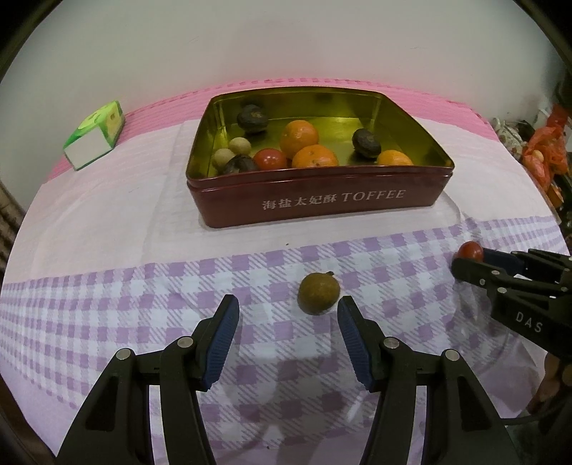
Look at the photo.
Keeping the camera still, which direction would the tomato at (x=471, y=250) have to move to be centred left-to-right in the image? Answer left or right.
left
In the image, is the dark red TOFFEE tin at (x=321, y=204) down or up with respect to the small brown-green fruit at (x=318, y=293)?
up
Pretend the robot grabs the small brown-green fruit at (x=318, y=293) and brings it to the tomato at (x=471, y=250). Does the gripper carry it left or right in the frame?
right
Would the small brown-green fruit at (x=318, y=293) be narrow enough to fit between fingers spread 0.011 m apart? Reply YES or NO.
NO
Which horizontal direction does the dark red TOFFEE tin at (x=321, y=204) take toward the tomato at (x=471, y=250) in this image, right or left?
right
